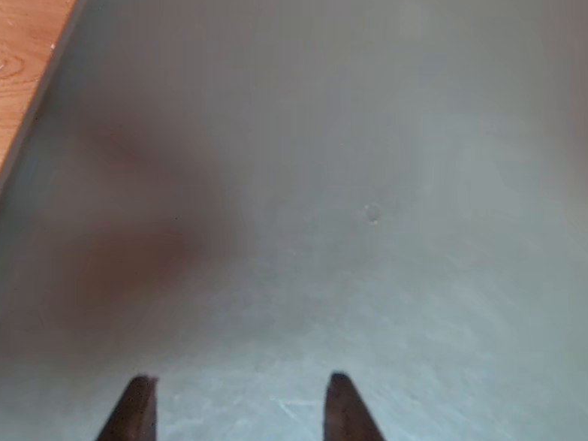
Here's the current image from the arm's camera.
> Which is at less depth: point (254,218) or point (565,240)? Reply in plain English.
Point (254,218).
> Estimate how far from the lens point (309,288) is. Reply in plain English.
I'd say 0.135 meters.
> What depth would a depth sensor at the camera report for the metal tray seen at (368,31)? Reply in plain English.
Somewhere near 0.135 meters.
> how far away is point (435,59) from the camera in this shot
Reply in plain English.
Maybe 0.142 meters.
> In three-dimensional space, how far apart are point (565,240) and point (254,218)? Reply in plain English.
Somewhere around 0.091 meters.
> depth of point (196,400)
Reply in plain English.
Somewhere near 0.127 meters.
